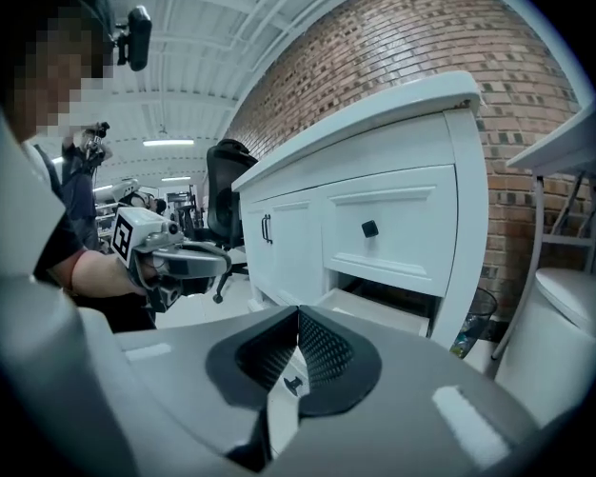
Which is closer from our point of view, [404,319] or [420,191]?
[420,191]

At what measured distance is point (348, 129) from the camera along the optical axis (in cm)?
23.0

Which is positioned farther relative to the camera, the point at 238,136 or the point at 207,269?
the point at 238,136

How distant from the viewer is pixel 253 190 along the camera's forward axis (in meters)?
0.664

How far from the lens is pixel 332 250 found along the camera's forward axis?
35.9 cm

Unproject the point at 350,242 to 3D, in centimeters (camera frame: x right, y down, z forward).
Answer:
(11.9, 0.9, 31.3)

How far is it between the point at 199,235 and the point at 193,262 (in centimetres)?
100.7

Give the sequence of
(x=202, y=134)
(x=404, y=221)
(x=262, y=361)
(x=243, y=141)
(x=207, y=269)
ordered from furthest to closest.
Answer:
1. (x=202, y=134)
2. (x=243, y=141)
3. (x=404, y=221)
4. (x=207, y=269)
5. (x=262, y=361)

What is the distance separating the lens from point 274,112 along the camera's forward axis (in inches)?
43.76

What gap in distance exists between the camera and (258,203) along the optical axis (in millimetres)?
646

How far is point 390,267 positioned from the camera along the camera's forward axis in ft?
0.815

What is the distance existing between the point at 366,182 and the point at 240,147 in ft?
3.542

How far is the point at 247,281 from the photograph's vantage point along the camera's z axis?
4.029ft

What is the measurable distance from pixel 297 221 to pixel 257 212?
29.9 cm

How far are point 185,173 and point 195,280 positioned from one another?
5.382 metres

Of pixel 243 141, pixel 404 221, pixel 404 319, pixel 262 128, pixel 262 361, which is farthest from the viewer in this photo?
pixel 243 141

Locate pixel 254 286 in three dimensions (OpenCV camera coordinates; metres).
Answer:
(-0.282, 0.311, 0.892)

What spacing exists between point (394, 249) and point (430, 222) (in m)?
0.081

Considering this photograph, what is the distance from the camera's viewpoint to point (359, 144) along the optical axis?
24.3cm

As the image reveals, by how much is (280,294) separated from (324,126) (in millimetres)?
631

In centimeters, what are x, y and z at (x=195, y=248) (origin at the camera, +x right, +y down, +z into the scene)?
(-16.3, 1.6, 20.1)

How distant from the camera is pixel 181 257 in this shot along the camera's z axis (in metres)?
0.150

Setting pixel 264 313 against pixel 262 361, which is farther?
pixel 264 313
